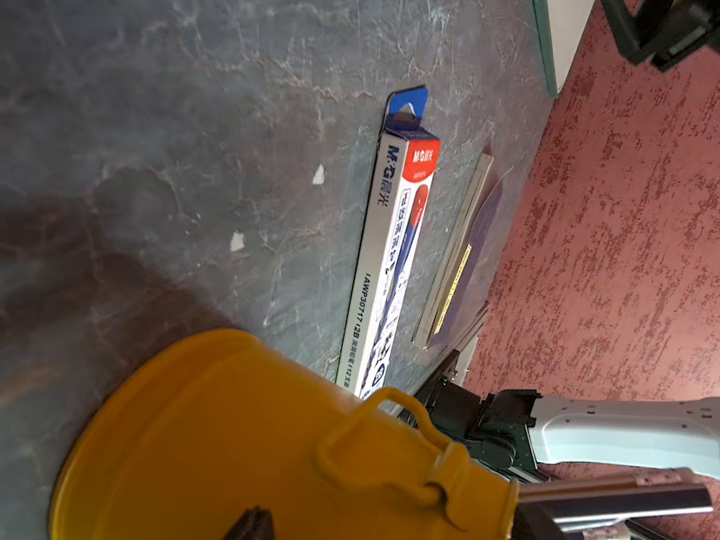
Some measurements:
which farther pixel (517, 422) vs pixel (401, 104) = pixel (517, 422)
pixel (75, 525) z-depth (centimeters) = 11.8
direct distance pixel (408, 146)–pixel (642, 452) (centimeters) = 37.6
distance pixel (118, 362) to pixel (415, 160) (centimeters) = 15.9
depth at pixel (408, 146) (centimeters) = 20.7
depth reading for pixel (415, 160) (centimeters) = 22.0
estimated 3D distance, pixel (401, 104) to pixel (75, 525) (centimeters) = 20.5
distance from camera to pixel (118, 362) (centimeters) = 12.6
